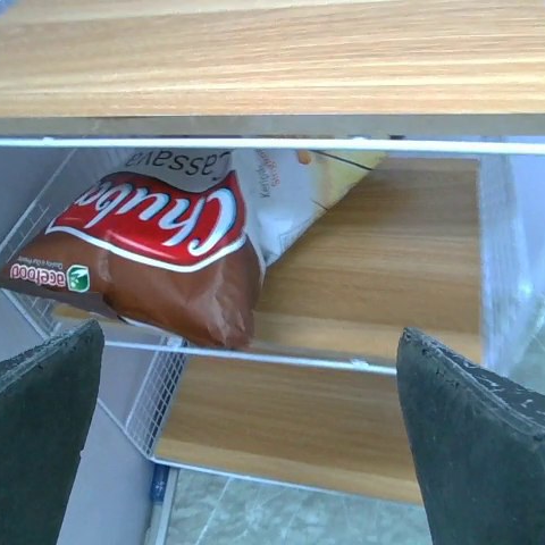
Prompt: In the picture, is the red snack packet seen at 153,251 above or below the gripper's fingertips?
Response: above

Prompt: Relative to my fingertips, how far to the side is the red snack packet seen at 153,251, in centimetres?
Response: 5.2 cm to the left

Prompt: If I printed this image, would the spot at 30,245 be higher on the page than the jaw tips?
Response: yes

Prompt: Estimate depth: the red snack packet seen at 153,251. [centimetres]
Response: 24.0 cm

